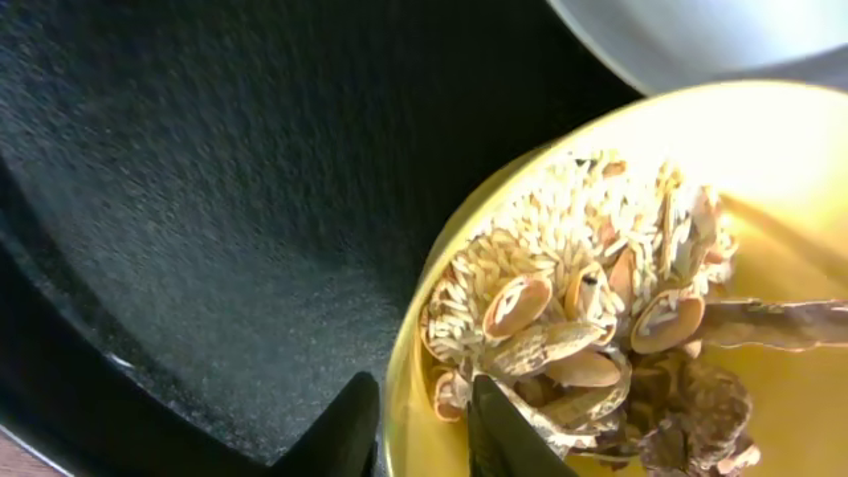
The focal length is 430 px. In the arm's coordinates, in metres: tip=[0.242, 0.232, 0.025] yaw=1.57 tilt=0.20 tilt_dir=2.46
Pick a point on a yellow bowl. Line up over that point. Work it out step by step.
Yellow bowl: at (751, 133)
Where the gripper would land: (416, 382)
Offset right in the picture ≈ 0.070 m
Offset up in the picture ≈ 0.056 m
Picture right, in the arm's axes = (cos(yaw), sin(yaw)) = (cos(1.57), sin(1.57)) = (0.001, 1.000)
Picture up, in the arm's axes = (-sin(yaw), cos(yaw)) = (-1.000, 0.001)
Move = offset right · picture right + offset up · picture up = 0.070 · (0.001, 1.000) + 0.056 · (-1.000, 0.001) = (-0.056, 0.070) m
New position = tip + move = (0.242, 0.232) + (-0.056, 0.070) = (0.186, 0.302) m
Length of the move = √((-0.056)² + 0.070²) = 0.090 m
Already lined up (within 0.02 m)? 0.090 ≥ 0.02, so no
